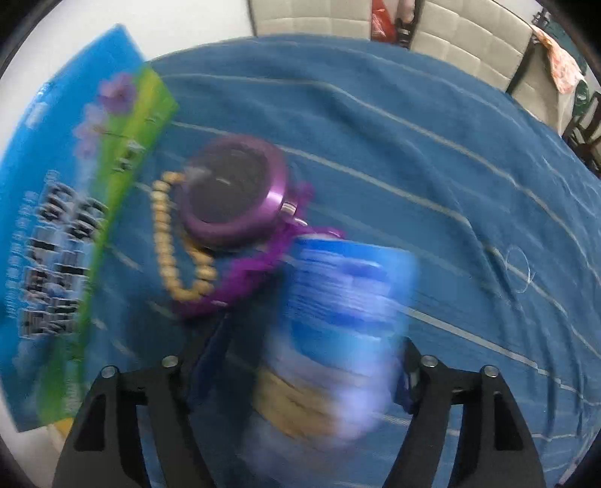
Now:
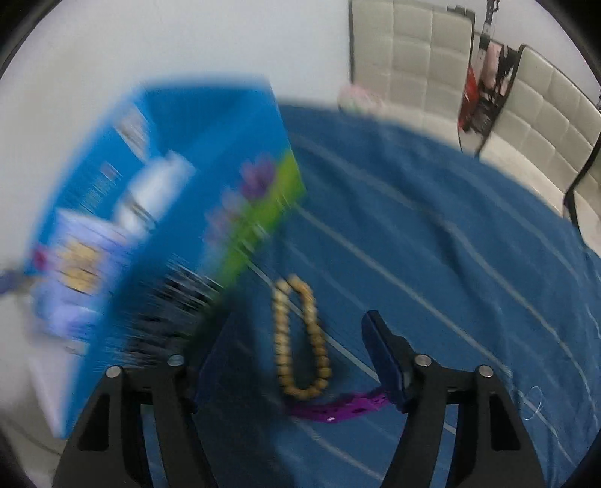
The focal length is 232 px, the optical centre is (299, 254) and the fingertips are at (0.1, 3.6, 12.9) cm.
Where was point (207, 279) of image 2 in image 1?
[90, 199]
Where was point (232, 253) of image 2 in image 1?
[111, 172]
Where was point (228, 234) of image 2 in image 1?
[101, 148]
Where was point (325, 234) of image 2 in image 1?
[196, 130]
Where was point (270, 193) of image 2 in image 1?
[135, 106]
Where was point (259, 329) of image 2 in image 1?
[141, 235]
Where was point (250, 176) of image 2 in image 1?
[109, 91]
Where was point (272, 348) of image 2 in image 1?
[154, 249]
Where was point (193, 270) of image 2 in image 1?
[73, 188]
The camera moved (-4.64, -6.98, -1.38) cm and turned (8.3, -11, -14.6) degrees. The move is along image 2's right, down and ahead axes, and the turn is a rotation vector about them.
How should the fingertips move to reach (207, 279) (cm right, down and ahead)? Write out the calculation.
Same point in image 1: (90, 199)
Lens distortion: too large to triangulate
Estimated depth ≈ 15.1 cm
Right of the camera ≈ -6.4 cm
Down from the camera ≈ 1.7 cm
Offset = (right, down, depth) - fingertips = (-6.4, 1.7, 15.1) - (0.1, 3.6, 12.9) = (-6.5, -1.9, 2.2) cm
Would closing now pinch that exact spot? no
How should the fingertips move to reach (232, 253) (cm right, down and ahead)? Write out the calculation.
Same point in image 1: (111, 172)
Lens distortion: too large to triangulate
Estimated depth ≈ 16.2 cm
Right of the camera = (x - centre x) * depth / focal length = (232 - 299) * 16.2 / 232 = -4.7 cm
Down from the camera = (y - centre y) * depth / focal length = (253 - 254) * 16.2 / 232 = -0.1 cm
Offset = (right, down, depth) - fingertips = (-4.7, -0.1, 16.2) - (0.1, 3.6, 12.9) = (-4.8, -3.7, 3.3) cm
Would closing now pinch that exact spot? no
